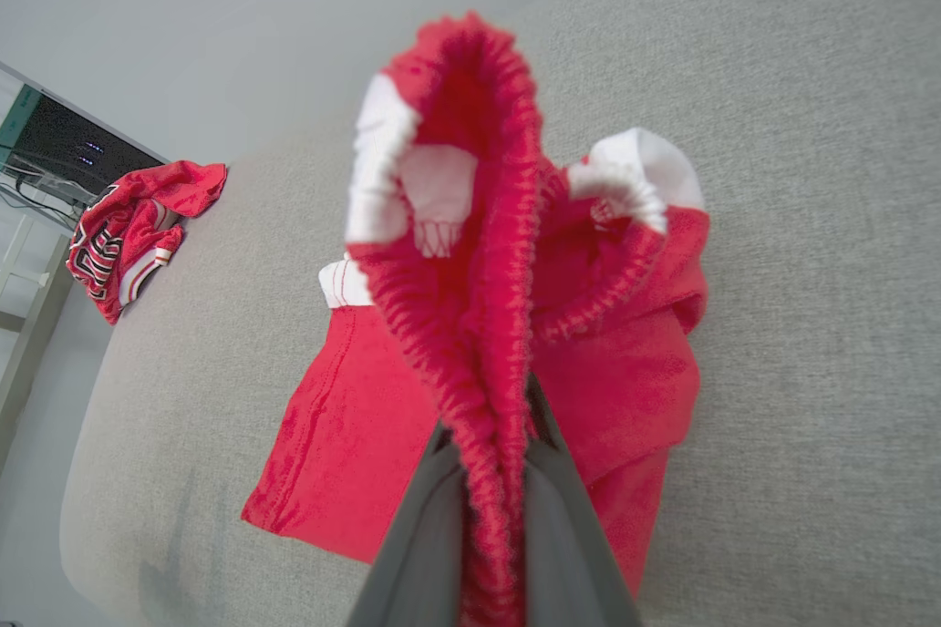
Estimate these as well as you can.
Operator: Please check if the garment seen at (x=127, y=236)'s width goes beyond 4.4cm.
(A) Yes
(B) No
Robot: A
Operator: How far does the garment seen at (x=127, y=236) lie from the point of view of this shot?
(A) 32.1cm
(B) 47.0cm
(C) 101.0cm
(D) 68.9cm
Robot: B
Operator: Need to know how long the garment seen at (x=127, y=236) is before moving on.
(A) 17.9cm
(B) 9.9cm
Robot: A
